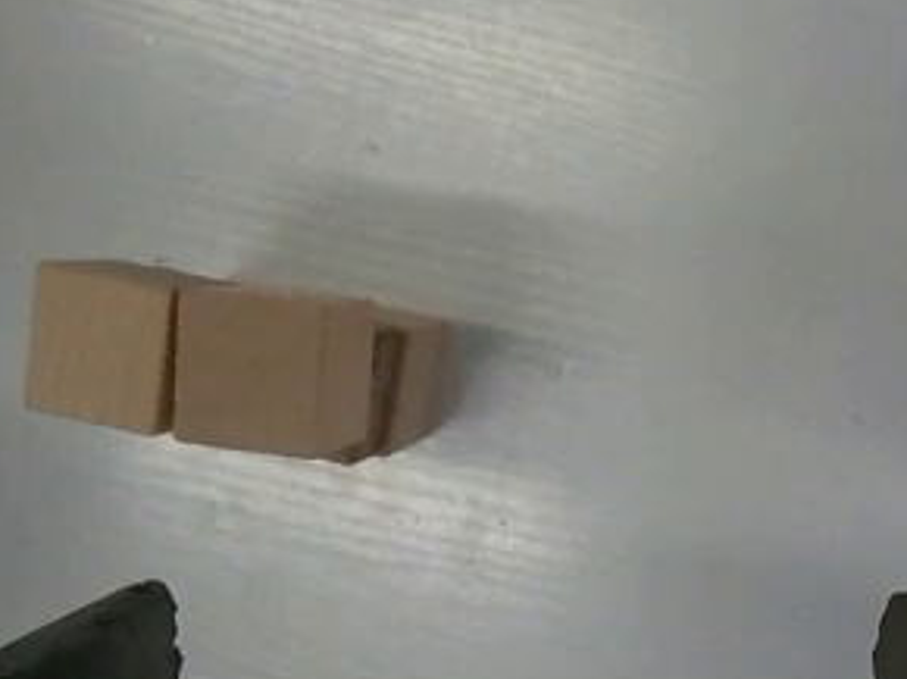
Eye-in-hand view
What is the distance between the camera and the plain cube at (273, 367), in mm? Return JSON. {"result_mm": 235}
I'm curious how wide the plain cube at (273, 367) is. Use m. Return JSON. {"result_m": 0.04}
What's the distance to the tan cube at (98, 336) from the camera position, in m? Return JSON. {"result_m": 0.24}
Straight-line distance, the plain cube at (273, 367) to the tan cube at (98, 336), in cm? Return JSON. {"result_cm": 4}
